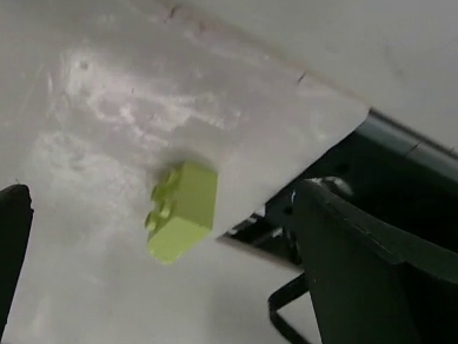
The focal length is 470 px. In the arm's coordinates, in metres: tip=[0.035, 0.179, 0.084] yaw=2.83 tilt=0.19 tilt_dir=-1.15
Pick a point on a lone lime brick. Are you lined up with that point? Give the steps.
Lone lime brick: at (184, 211)
Spot straight below the gripper: (184, 72)
Offset right in the image ≈ 0.002 m
Offset up in the image ≈ -0.062 m
Image right, in the arm's axes = (cos(yaw), sin(yaw)) = (cos(2.83), sin(2.83)) = (-0.952, 0.307)
Image up, in the arm's axes = (-sin(yaw), cos(yaw)) = (-0.307, -0.952)
Move = offset right × image right + offset up × image up = 0.002 × (-0.952, 0.307) + (-0.062) × (-0.307, -0.952) = (0.017, 0.060) m
Goal = tip + move = (0.035, 0.179) + (0.017, 0.060) = (0.052, 0.239) m
Distance to move = √(0.017² + 0.060²) = 0.062 m
Lined up (within 0.02 m)? 0.062 ≥ 0.02, so no
